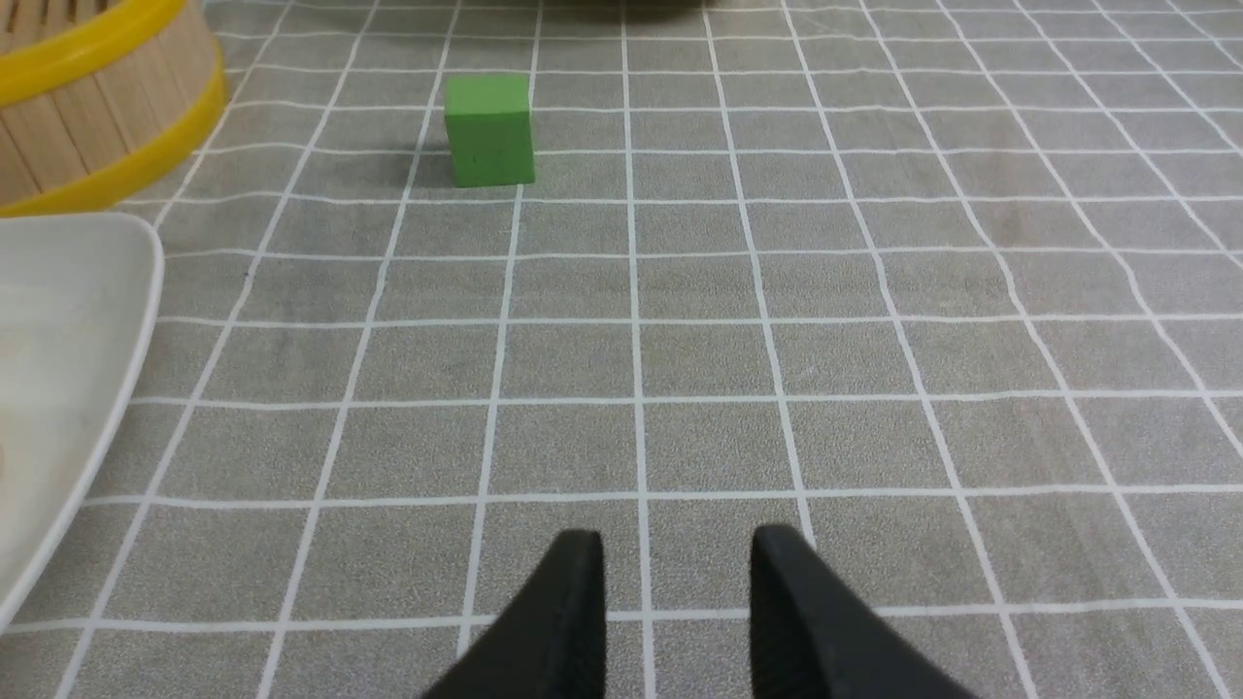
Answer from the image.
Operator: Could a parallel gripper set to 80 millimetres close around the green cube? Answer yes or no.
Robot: Yes
